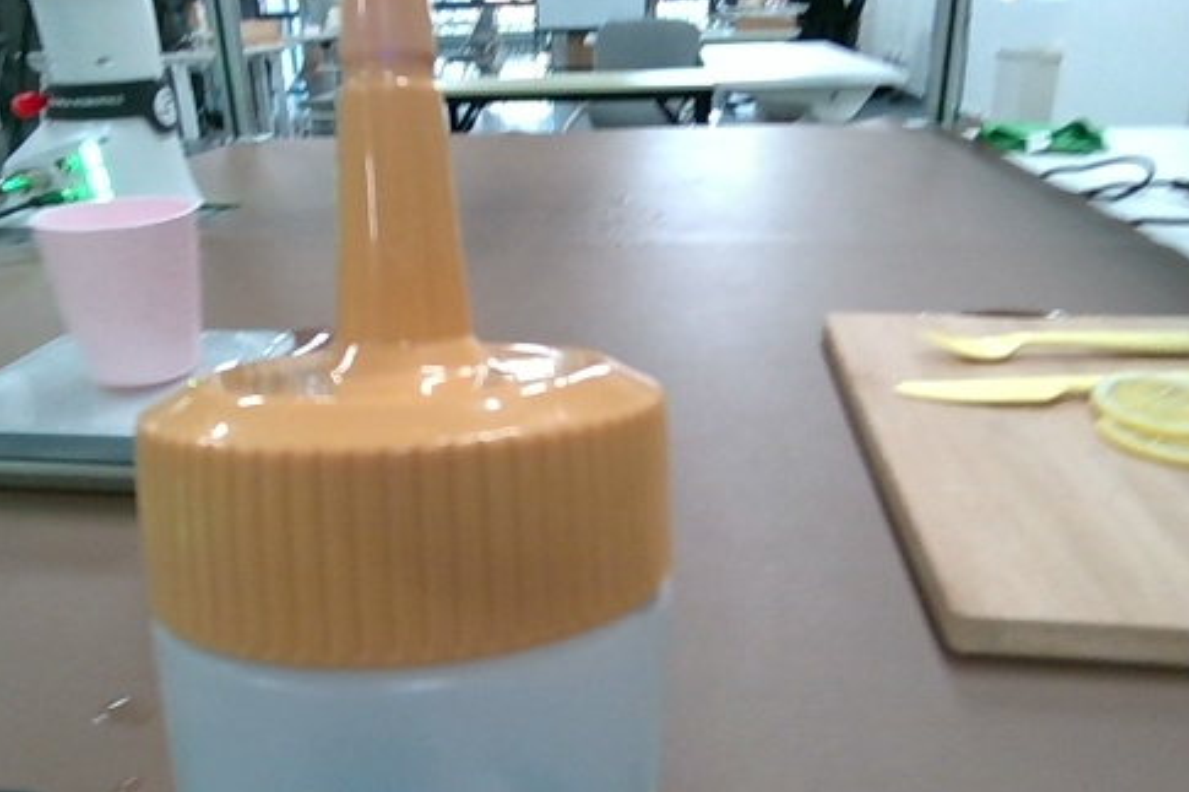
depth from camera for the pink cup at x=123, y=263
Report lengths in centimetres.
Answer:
43.8 cm
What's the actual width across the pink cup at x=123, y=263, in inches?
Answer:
2.6 in
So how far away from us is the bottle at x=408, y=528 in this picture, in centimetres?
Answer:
7.2 cm
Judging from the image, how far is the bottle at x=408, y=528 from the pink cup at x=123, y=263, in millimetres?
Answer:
416 mm
